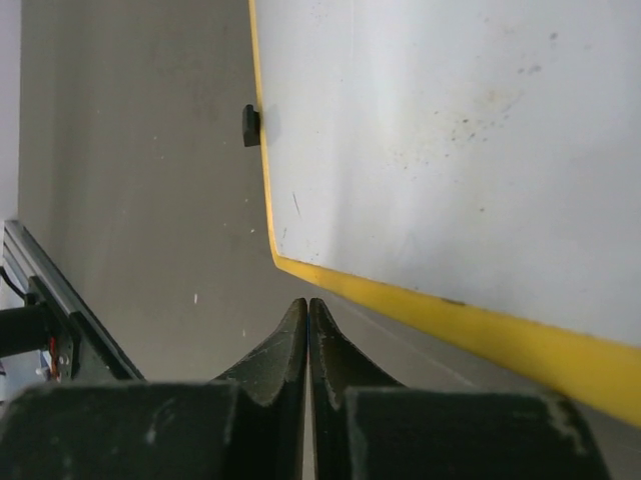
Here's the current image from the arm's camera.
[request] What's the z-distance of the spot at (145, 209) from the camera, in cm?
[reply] 35.6
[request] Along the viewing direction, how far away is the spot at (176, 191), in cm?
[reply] 31.8
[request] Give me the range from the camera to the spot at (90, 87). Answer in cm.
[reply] 42.1
